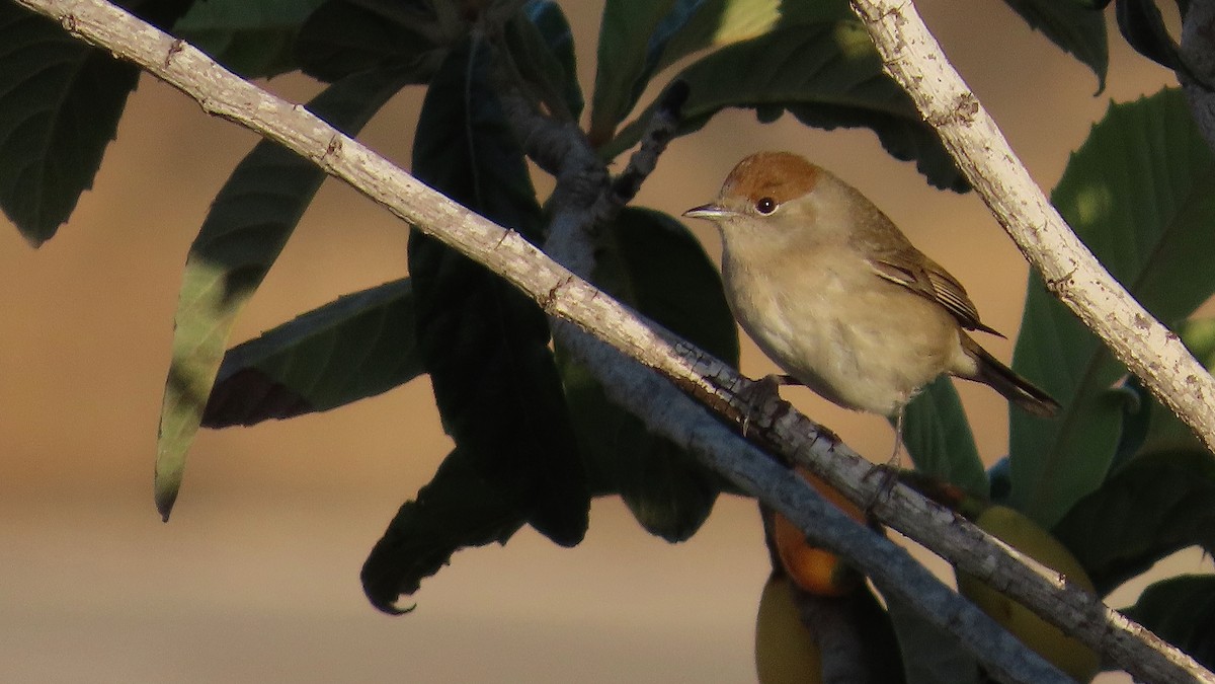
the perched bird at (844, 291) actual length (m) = 0.131
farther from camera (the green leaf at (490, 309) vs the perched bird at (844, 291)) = perched bird
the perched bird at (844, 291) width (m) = 0.061
